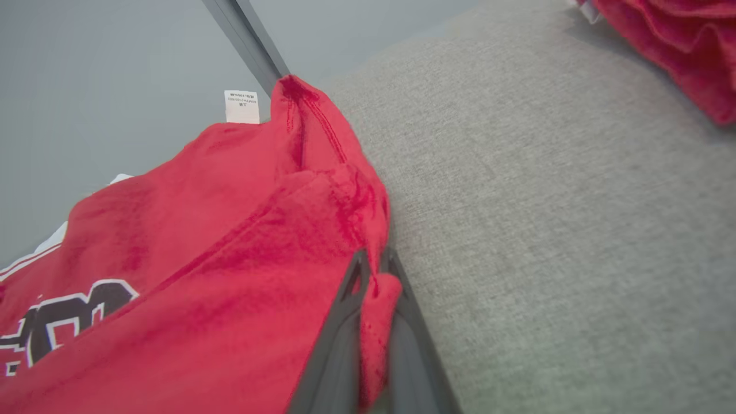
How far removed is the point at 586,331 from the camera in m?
0.076

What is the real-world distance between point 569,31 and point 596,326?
179mm

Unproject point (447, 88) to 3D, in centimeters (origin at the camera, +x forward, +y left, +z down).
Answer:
(16.8, -4.8, -8.4)

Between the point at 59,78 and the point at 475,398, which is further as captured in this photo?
the point at 59,78

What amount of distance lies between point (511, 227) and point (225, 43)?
1.961 ft

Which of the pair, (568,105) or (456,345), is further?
(568,105)

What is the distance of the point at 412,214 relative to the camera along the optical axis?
119mm

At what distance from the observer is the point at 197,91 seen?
0.545m

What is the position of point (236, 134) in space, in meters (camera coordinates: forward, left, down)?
(0.208, 0.096, -0.070)

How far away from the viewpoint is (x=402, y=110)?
0.170 m

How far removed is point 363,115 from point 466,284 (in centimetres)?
13.4

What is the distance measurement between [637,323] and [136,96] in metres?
0.744

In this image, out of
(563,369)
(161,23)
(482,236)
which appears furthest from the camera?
(161,23)

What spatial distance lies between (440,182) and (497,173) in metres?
0.023

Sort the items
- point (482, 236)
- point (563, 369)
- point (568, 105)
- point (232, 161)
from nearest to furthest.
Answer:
point (563, 369), point (482, 236), point (568, 105), point (232, 161)

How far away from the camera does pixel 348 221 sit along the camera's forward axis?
4.49 inches

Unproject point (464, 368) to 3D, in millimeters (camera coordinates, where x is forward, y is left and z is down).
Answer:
(81, -29, 40)

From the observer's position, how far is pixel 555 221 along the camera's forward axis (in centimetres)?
9.6

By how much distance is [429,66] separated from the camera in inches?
7.70

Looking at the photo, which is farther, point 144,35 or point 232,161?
point 144,35

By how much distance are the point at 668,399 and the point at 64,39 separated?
78.5 cm

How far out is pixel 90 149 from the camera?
588 mm

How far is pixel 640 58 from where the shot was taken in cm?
12.8
